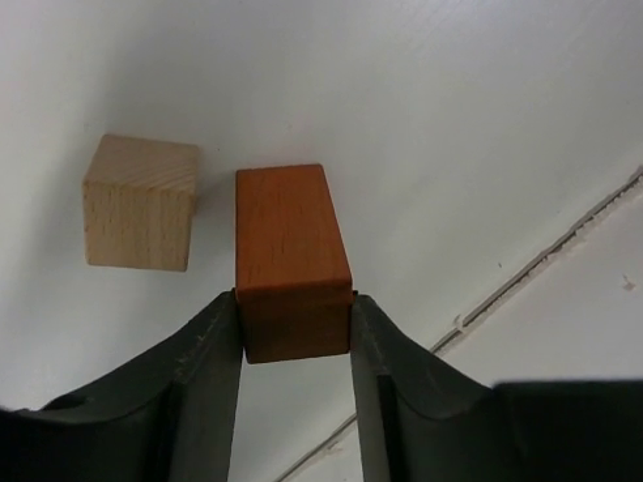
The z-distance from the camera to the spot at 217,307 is 12.6 cm.
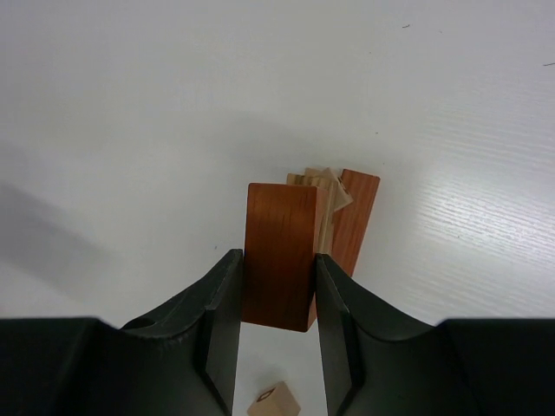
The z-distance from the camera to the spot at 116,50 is 35.7 cm.
